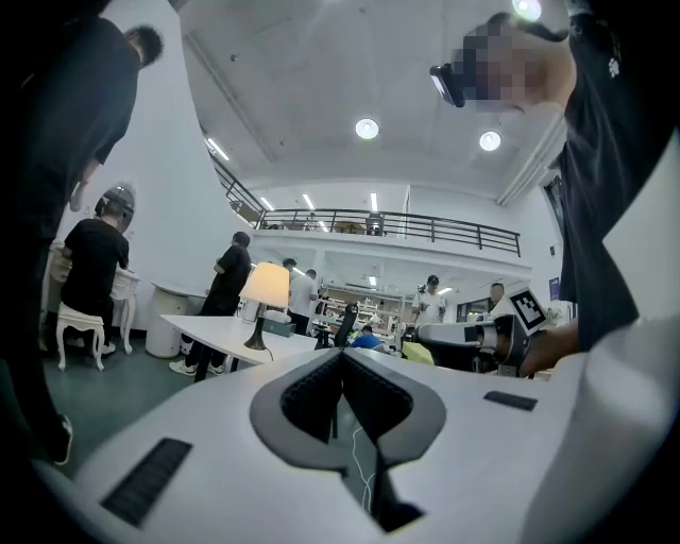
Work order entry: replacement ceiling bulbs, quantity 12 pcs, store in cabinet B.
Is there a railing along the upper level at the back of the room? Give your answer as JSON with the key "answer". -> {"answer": "yes"}
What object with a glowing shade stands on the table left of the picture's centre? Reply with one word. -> Lamp
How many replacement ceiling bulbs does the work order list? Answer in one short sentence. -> The work order lists 12 pcs of replacement ceiling bulbs.
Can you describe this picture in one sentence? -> A fisheye view from a gripper shows a large, white-walled indoor workspace with several people in it, white tables, a lit lamp and a railed upper level.
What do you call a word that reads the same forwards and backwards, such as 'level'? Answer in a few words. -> A palindrome
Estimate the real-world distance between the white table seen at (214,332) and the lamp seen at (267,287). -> 0.37 meters
